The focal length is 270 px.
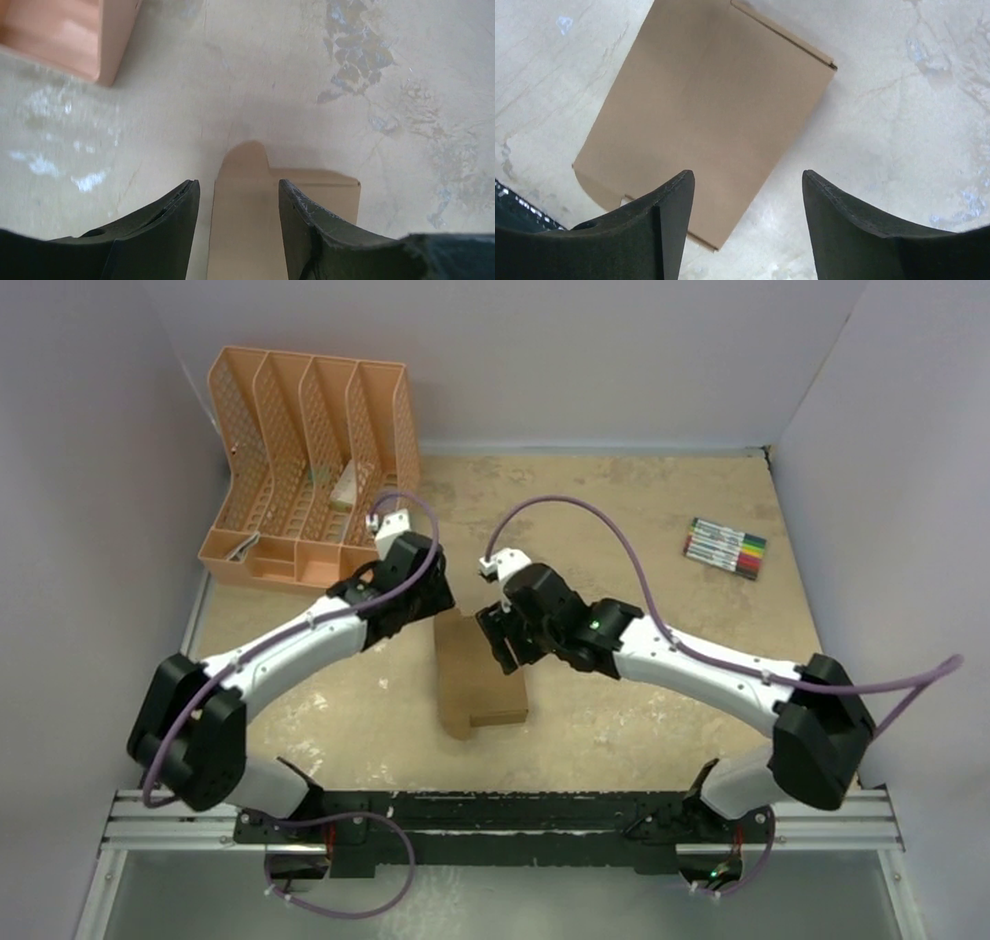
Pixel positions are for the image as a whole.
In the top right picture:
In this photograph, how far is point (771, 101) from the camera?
0.668 feet

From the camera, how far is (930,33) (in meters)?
0.235

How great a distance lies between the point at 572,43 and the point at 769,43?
0.639ft

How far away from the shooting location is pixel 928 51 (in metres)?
0.237

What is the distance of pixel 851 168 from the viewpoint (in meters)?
0.257

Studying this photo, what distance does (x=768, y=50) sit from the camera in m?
0.199

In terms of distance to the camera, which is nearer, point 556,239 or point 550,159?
point 556,239

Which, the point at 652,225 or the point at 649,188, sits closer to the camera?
the point at 652,225

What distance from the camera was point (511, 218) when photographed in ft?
0.955

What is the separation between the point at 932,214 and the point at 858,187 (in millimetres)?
80

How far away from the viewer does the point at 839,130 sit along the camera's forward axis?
0.253 meters

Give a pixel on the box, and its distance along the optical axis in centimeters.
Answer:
(705, 106), 20.8 centimeters

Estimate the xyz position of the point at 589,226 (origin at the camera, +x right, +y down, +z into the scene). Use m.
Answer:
(-0.043, 0.024, 0.076)

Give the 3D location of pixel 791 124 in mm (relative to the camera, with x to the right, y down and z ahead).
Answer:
(38, -12, 205)

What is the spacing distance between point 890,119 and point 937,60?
66 mm

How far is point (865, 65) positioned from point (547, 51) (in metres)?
0.303

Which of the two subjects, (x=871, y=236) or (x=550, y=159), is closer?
(x=871, y=236)

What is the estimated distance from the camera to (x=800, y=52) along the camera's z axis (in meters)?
0.198
